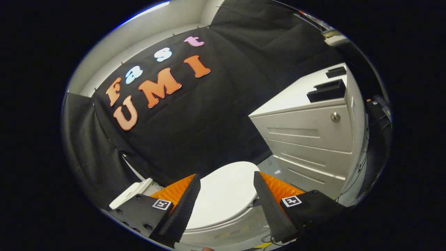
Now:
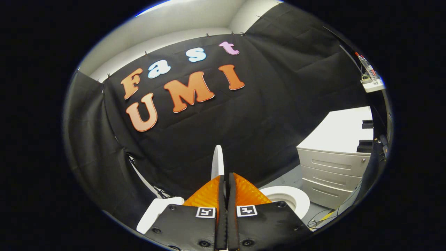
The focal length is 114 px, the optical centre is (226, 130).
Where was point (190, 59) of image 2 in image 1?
[158, 59]
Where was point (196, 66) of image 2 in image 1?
[163, 64]
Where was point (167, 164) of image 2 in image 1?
[154, 155]
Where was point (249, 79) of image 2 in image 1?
[215, 64]
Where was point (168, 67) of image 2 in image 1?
[141, 71]
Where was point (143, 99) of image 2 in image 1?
[124, 103]
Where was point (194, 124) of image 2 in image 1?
[168, 115]
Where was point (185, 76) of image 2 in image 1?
[155, 75]
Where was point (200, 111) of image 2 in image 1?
[170, 102]
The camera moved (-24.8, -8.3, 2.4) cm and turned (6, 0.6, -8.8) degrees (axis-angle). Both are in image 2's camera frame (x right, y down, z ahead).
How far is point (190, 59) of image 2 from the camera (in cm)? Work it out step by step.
Match in image 1: (158, 59)
Lens distortion: too large to triangulate
Depth by eye: about 87.1 cm
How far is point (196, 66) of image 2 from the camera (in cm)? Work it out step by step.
Match in image 1: (163, 64)
Lens distortion: too large to triangulate
Depth by eye: about 88.3 cm
